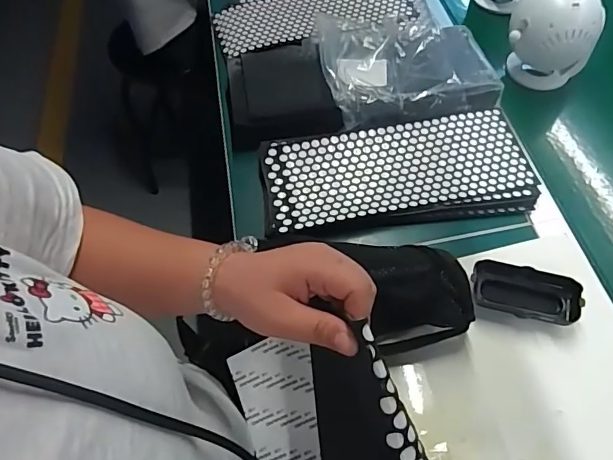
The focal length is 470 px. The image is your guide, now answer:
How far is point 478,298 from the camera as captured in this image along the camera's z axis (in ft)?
1.561

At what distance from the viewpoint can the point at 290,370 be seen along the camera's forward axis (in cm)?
43.6

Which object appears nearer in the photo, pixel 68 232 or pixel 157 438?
pixel 157 438

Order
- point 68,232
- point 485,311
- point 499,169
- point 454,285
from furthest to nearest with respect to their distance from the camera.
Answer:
point 499,169 > point 485,311 > point 454,285 > point 68,232

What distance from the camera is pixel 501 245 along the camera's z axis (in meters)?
0.535

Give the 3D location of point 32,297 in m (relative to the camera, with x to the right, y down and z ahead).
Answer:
(-0.128, 0.032, 0.235)

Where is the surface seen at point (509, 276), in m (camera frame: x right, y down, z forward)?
(0.220, 0.051, 0.491)

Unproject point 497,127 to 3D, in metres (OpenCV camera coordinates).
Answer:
(0.253, -0.135, 0.606)

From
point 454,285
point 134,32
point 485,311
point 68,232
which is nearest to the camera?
point 68,232

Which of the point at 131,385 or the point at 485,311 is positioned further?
the point at 485,311

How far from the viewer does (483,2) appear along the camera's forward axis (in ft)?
2.588

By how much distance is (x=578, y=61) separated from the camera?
641 millimetres

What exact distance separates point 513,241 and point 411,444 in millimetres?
345

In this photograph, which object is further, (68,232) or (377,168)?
(377,168)

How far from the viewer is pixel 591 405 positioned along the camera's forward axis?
0.424 metres

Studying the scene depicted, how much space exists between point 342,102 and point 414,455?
0.439 m

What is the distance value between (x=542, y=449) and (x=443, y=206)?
0.272m

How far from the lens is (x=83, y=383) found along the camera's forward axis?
0.217 meters

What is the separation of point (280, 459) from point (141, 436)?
0.233m

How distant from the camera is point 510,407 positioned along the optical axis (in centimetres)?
43.1

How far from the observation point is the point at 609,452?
402 mm

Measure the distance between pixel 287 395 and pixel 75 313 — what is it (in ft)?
0.807

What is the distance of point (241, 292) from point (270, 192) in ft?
0.963
